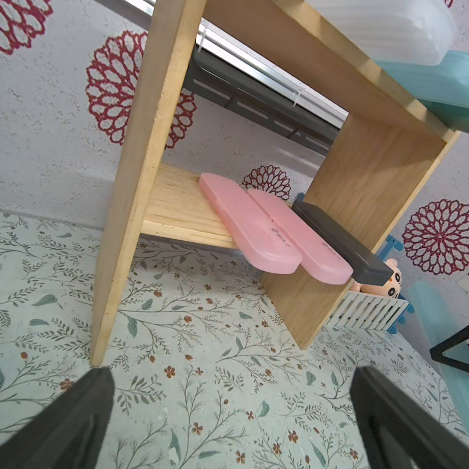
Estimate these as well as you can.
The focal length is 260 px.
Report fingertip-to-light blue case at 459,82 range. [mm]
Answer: 280
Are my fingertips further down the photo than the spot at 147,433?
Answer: no
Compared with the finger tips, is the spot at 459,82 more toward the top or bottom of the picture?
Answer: top
